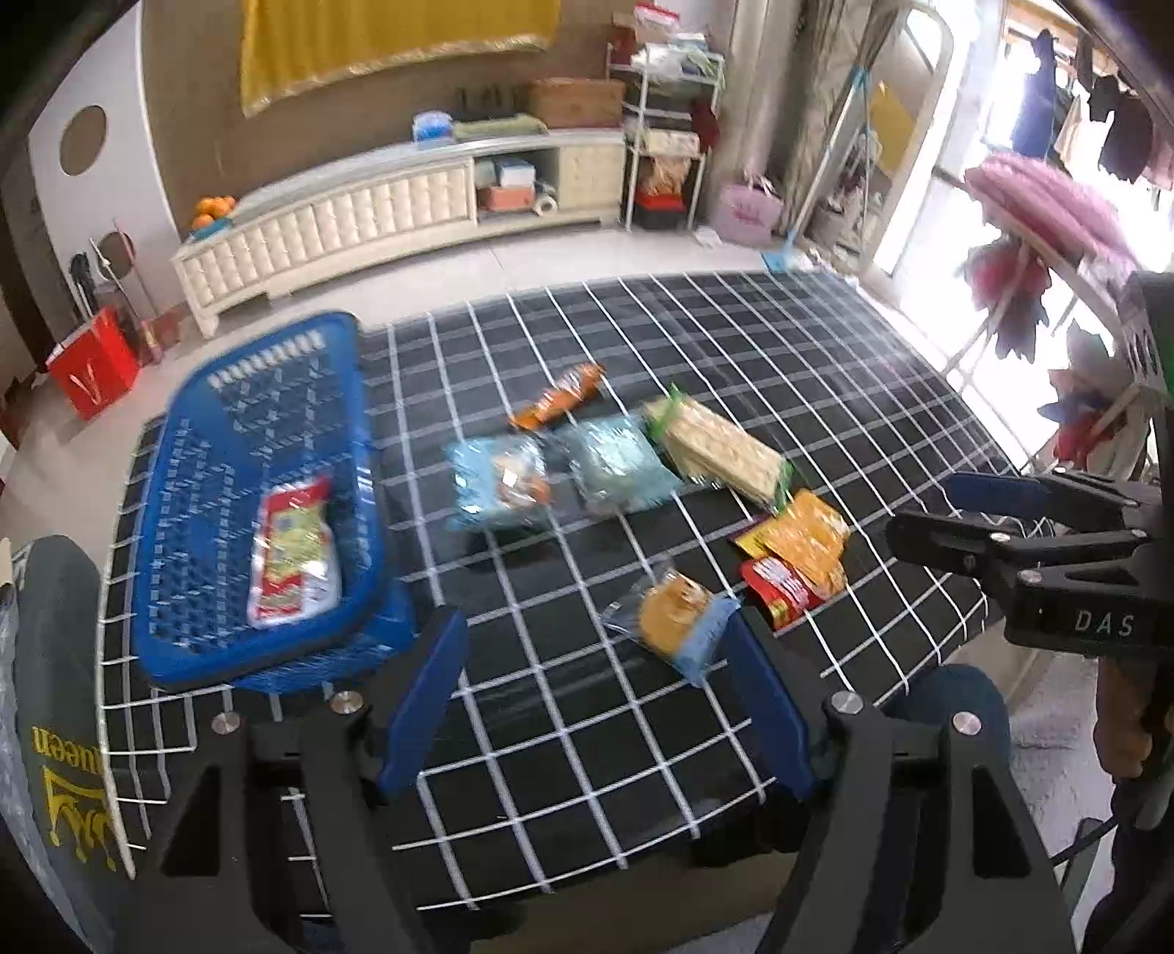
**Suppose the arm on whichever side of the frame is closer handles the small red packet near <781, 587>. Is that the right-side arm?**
yes

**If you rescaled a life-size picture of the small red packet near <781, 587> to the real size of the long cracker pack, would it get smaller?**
no

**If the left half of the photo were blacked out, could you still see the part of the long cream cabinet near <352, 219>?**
no

